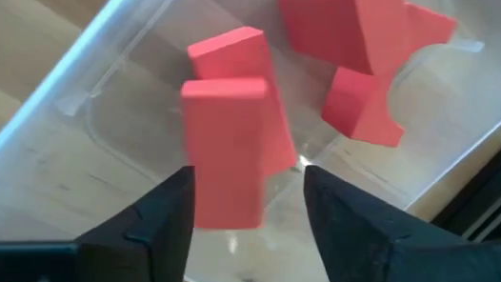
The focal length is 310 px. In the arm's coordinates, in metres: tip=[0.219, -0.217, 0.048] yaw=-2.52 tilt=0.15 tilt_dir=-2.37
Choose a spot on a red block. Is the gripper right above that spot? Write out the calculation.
Red block: at (228, 148)
Spot straight below the gripper: (249, 168)
Gap right in the picture ~ -0.008 m
Gap up in the picture ~ 0.008 m
Picture right, in the arm's axes = (cos(yaw), sin(yaw)) = (cos(-2.52), sin(-2.52)) = (-0.813, -0.582)
Picture up, in the arm's axes = (-sin(yaw), cos(yaw)) = (0.582, -0.813)
Move = gap right * picture right + gap up * picture up = -0.008 * (-0.813, -0.582) + 0.008 * (0.582, -0.813) = (0.011, -0.002) m
Goal = tip + move = (0.219, -0.217) + (0.011, -0.002) = (0.230, -0.219) m
Length of the move = sqrt(0.011**2 + (-0.002)**2) = 0.011 m
Lined up (within 0.02 m)? 0.011 < 0.02, so yes
